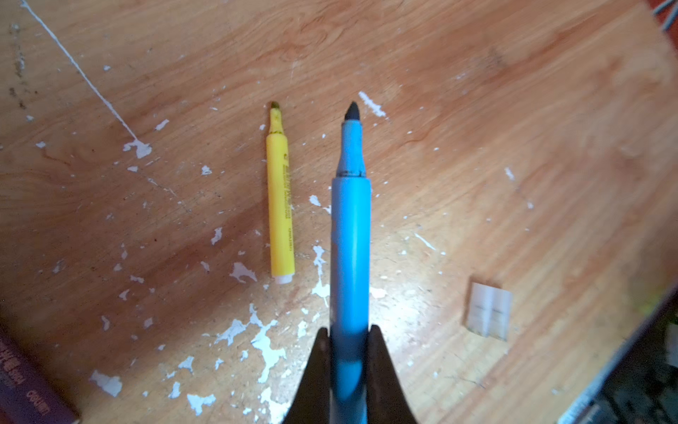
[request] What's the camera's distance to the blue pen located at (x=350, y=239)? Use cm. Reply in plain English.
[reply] The distance from the camera to the blue pen located at (x=350, y=239) is 8.4 cm.
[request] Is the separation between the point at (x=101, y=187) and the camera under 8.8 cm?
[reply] Nope
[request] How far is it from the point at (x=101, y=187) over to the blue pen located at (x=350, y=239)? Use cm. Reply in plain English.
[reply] The point at (x=101, y=187) and the blue pen located at (x=350, y=239) are 18.3 cm apart.
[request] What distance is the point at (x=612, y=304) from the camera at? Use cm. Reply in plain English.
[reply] From the viewpoint of this photo, the point at (x=612, y=304) is 22.3 cm away.
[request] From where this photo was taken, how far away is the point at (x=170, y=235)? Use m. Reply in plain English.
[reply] Measured from the camera, the point at (x=170, y=235) is 0.163 m away.
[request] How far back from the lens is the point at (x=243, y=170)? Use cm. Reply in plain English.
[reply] The depth of the point at (x=243, y=170) is 17.7 cm.
